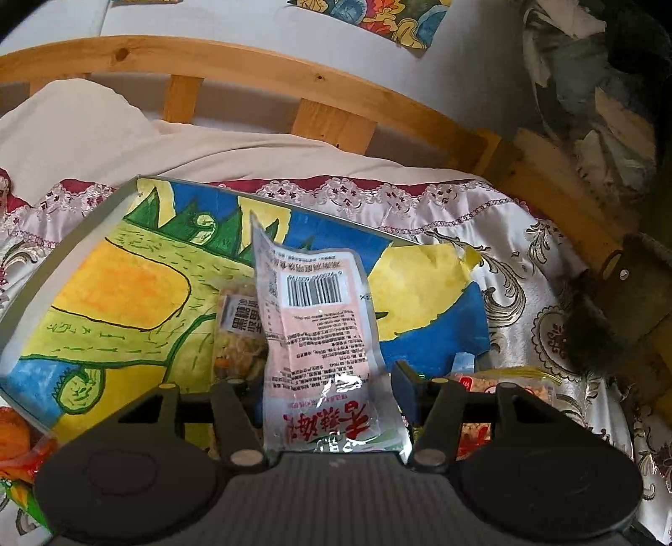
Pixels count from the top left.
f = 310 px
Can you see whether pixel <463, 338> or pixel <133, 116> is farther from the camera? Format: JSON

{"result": "pixel <133, 116>"}

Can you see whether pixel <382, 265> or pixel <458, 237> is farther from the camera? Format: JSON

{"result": "pixel <458, 237>"}

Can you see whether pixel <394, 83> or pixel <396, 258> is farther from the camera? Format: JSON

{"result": "pixel <394, 83>"}

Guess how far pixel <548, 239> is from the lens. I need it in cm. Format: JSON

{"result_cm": 30.4}

